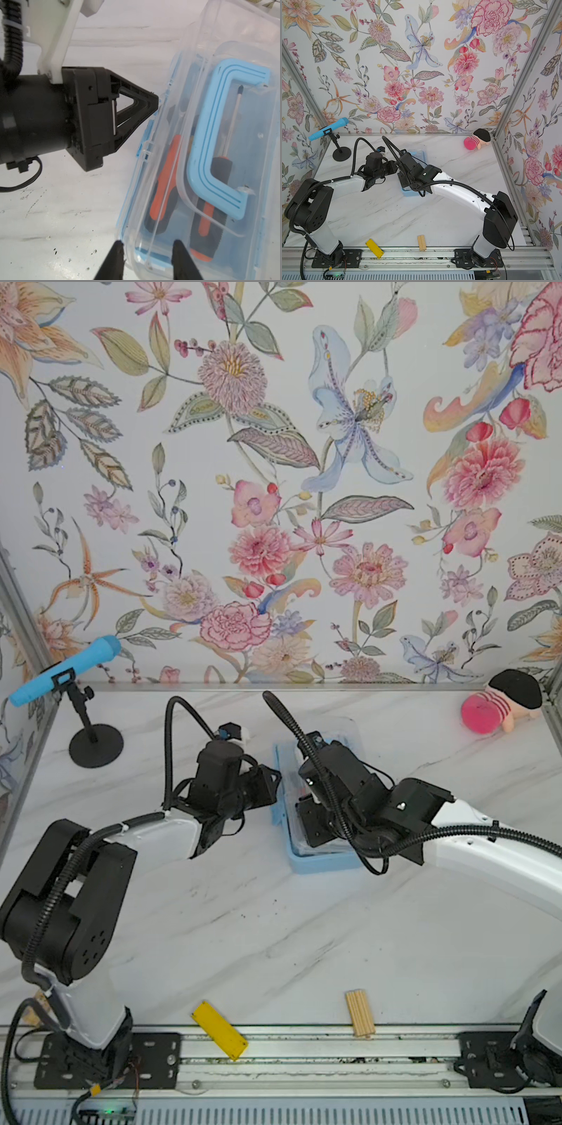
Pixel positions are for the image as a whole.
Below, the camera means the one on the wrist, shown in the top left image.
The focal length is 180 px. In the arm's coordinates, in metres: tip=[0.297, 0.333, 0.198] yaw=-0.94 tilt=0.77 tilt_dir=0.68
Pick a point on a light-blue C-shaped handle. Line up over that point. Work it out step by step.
Light-blue C-shaped handle: pixel (201, 138)
Going straight down, the gripper lands at: (150, 225)
Gap right in the picture ≈ 0.044 m
Gap up in the picture ≈ 0.070 m
Picture right, in the arm's axes = (cos(yaw), sin(yaw)) = (cos(-0.94), sin(-0.94)) = (0.590, -0.808)
Picture up, in the arm's axes = (-sin(yaw), cos(yaw)) = (0.808, 0.590)
Move = gap right × picture right + gap up × picture up = 0.044 × (0.590, -0.808) + 0.070 × (0.808, 0.590) = (0.083, 0.006) m
New position = tip + move = (0.297, 0.333) + (0.083, 0.006) = (0.380, 0.339) m
Distance to move = √(0.083² + 0.006²) = 0.083 m
Lined up already (within 0.02 m)? 0.083 ≥ 0.02, so no
